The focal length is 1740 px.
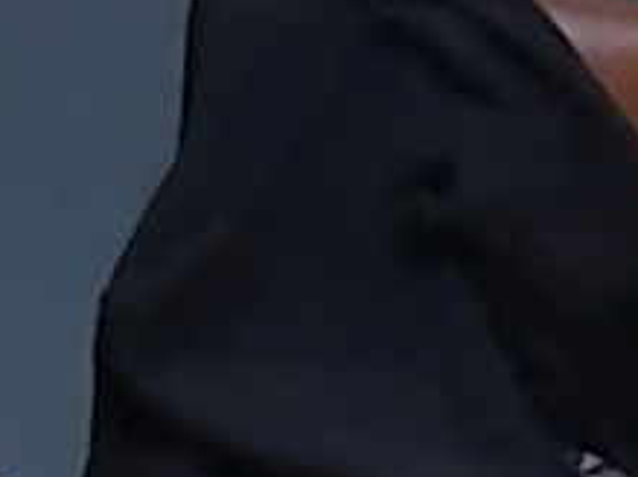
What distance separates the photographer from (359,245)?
55.21 inches

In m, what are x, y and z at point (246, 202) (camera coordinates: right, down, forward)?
(-0.059, -0.030, 1.433)

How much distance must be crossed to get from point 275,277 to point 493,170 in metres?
0.206

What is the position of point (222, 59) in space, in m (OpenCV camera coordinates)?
(-0.078, -0.147, 1.440)

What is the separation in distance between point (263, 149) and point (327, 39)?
0.107 m

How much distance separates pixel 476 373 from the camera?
1.386 m

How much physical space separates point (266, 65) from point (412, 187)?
15.7 centimetres

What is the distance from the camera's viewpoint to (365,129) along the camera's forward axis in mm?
1379

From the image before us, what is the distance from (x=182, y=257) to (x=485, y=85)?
28.9 cm

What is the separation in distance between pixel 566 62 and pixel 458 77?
0.096 meters

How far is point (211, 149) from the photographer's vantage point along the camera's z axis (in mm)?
1443

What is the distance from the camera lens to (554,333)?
1.346 m

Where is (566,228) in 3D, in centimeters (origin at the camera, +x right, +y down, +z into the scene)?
(19.4, -0.8, 135.7)

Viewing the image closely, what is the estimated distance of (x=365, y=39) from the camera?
1.371 metres

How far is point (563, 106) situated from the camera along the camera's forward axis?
1.393 meters

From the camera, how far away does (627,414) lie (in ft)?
4.401

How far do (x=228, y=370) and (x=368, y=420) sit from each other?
0.405 ft

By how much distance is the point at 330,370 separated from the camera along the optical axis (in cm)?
142.3
